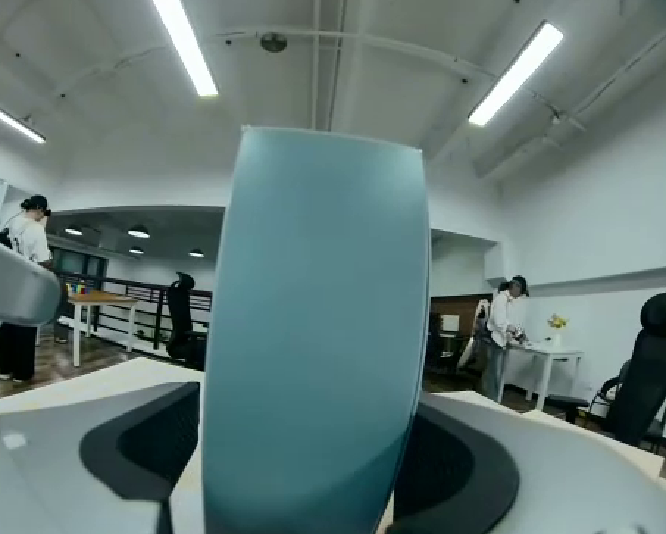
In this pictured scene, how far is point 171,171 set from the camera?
2554 millimetres

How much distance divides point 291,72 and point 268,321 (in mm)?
3101

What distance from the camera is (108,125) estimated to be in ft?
7.365

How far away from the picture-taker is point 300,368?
0.062 metres

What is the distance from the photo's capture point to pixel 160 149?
2.569 m

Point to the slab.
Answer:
(319, 346)

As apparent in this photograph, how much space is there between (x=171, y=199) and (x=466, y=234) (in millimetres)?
4058

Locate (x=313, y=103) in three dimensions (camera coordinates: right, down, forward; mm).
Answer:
(-158, -1982, 2393)

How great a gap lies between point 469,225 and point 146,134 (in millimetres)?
5106

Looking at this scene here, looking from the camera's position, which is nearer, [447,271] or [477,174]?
[477,174]

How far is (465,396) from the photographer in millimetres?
631

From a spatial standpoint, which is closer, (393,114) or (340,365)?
(340,365)

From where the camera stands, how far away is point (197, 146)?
2643mm

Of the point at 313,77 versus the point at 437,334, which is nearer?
the point at 313,77

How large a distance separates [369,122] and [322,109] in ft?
2.205

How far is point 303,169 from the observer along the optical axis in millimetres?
64

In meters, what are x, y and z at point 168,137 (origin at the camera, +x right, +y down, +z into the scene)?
(-2.437, -2.084, 2.600)

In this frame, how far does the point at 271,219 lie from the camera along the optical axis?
6.0 cm
